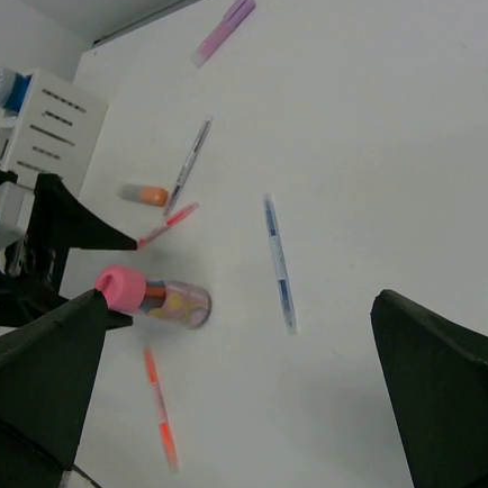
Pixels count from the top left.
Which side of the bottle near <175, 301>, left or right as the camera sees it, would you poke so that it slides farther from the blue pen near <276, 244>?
Right

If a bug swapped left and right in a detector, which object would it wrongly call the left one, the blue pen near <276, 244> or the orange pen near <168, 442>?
The blue pen

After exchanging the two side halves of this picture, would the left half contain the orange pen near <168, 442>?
No

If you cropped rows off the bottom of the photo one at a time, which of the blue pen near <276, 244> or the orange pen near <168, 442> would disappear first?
The orange pen

